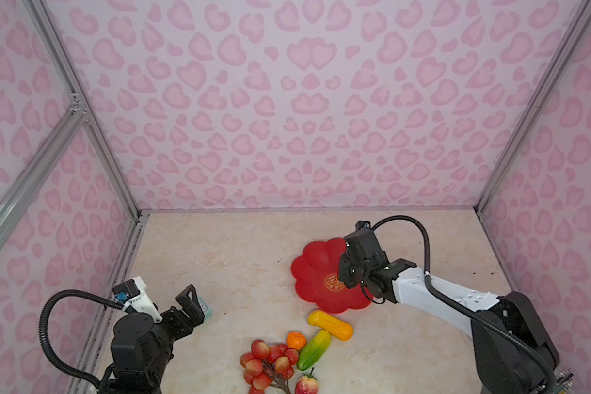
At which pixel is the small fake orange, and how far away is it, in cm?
(295, 340), 89.1 cm
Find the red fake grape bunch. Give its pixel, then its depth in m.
(269, 365), 0.856 m
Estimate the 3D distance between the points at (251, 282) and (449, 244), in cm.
63.4
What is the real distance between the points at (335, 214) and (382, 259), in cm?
50.3
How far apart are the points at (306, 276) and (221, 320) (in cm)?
26.7
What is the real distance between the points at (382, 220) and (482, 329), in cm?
37.7
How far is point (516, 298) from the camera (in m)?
0.516
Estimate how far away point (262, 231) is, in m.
1.181
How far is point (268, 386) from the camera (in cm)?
82.2
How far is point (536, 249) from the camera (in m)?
1.018
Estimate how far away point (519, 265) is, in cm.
108.8
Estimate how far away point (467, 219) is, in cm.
122.3
